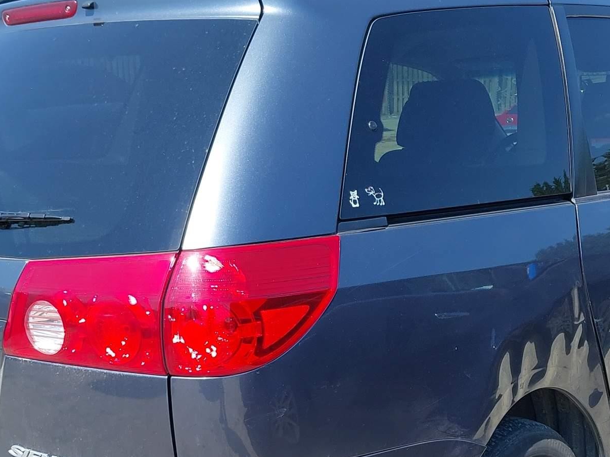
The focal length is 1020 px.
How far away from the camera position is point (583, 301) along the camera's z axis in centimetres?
279

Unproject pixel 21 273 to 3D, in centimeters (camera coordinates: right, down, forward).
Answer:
(-61, 10, 221)

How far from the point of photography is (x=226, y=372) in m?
2.02

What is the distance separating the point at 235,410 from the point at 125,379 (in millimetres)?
246

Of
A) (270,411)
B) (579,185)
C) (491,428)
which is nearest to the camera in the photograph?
(270,411)

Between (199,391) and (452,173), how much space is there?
925 millimetres

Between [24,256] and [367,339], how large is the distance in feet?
2.50

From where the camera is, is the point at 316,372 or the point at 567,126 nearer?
the point at 316,372

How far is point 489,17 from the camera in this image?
9.45 ft

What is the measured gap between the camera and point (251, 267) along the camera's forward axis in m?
2.06

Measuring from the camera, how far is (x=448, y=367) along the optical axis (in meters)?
2.34

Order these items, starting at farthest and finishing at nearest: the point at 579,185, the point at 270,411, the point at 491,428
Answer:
the point at 579,185, the point at 491,428, the point at 270,411

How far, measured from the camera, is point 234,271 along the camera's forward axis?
205 cm

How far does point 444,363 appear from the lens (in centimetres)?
233

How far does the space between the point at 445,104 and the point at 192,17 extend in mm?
680

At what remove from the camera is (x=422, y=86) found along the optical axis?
8.51 feet

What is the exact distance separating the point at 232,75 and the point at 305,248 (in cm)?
41

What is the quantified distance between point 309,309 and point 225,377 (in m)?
0.23

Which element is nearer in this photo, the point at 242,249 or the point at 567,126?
the point at 242,249

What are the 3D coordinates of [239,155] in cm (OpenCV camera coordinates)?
(-13, -15, 214)

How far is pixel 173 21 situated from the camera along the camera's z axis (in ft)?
7.89

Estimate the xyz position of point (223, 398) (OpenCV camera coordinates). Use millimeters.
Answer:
(-162, 338, 2010)

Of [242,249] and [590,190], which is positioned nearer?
[242,249]
